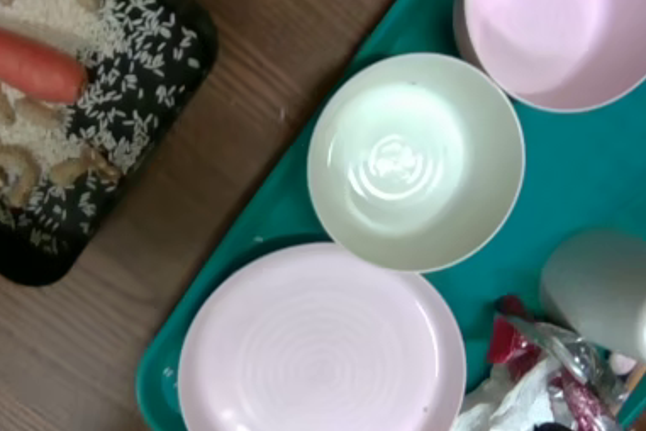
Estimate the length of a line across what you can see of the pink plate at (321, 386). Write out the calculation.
Physical size ~ 18.4 cm
Endpoints: (189, 333), (450, 425)
Apparent size = sqrt((450 - 189)**2 + (425 - 333)**2) = 277 px
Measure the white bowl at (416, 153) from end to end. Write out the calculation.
Physical size ~ 11.8 cm
Endpoints: (367, 260), (465, 63)
Apparent size = sqrt((465 - 367)**2 + (260 - 63)**2) = 220 px
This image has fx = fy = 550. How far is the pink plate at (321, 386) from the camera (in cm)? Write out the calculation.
Distance from the camera = focal length * physical size / apparent size = 550 * 18.4 / 277 = 36.5 cm
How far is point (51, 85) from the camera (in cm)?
30.4
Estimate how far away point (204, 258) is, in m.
0.357
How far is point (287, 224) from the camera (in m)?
0.350
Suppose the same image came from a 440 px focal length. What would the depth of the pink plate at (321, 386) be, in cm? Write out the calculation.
Distance from the camera = focal length * physical size / apparent size = 440 * 18.4 / 277 = 29.2 cm
